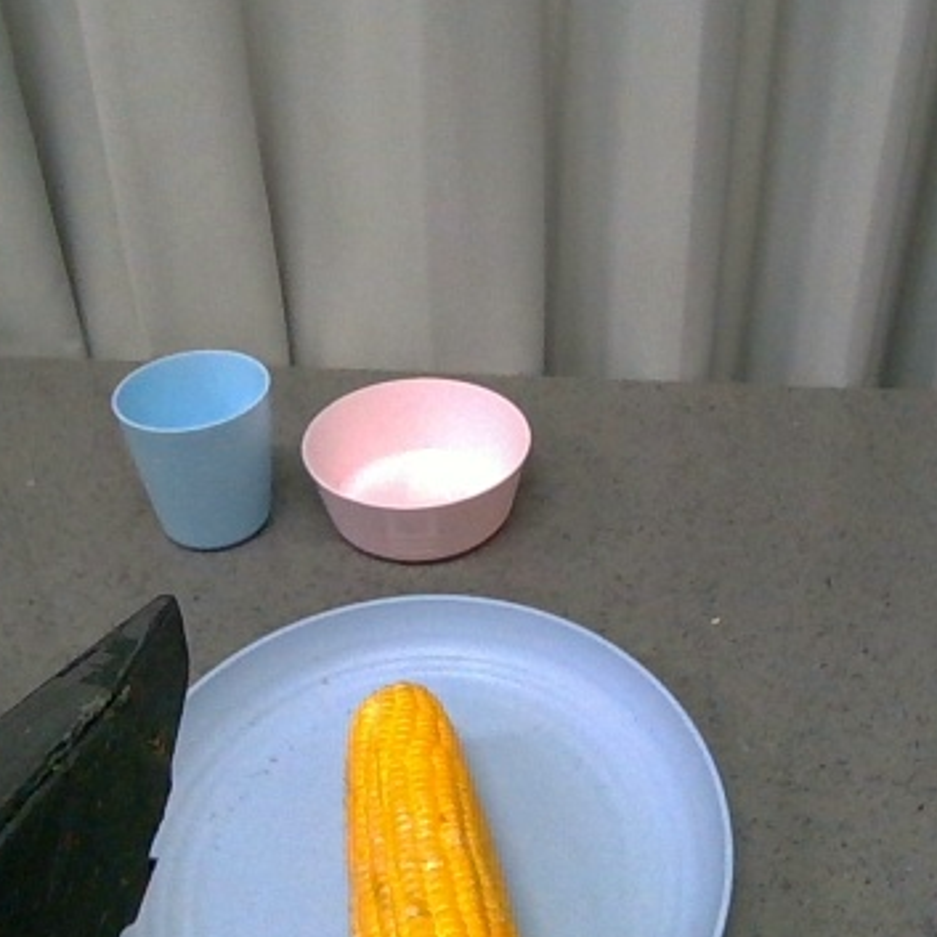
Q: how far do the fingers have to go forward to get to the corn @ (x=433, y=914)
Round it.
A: 5in.
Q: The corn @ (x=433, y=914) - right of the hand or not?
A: no
